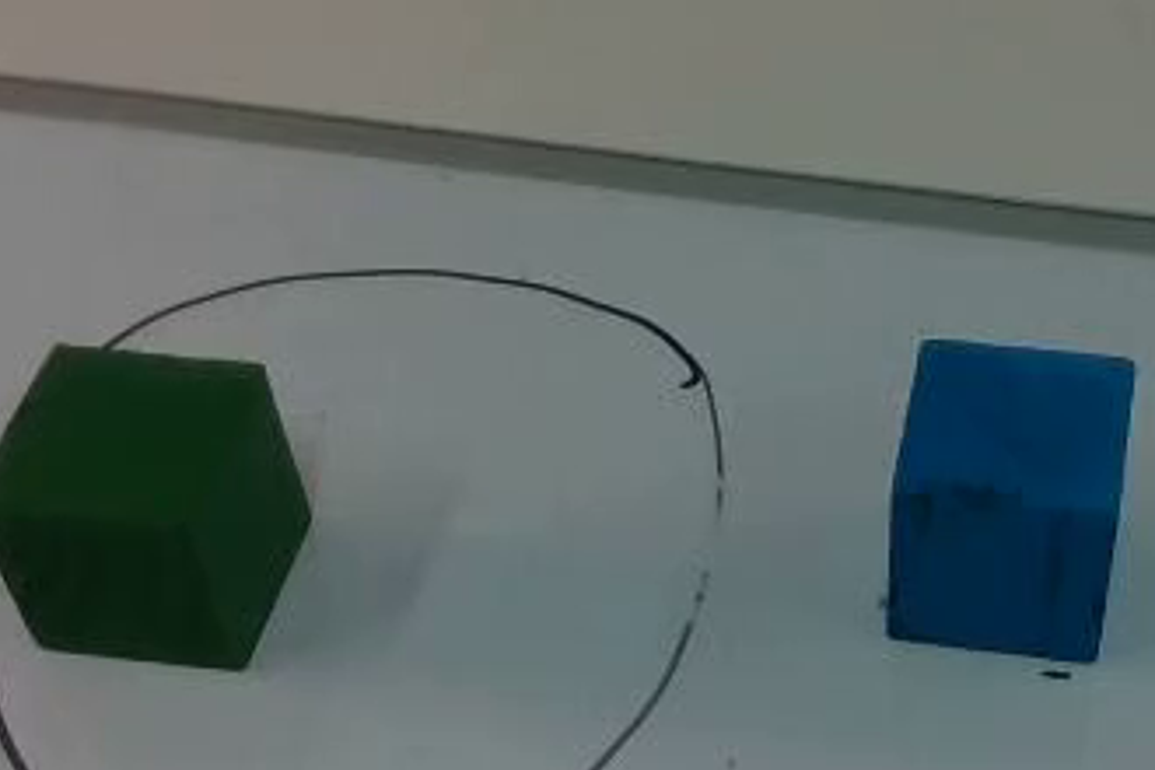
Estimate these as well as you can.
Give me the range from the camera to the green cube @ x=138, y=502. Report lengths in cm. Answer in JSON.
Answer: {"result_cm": 44.9}
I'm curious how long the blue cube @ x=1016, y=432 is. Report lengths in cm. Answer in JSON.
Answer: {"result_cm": 6.7}
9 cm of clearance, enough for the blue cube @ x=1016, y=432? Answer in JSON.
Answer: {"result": true}
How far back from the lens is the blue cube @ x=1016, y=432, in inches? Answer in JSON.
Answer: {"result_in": 18.1}
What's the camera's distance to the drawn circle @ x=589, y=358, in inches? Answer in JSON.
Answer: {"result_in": 21.7}
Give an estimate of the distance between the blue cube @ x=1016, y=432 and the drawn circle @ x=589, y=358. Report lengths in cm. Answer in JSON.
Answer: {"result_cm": 14.3}
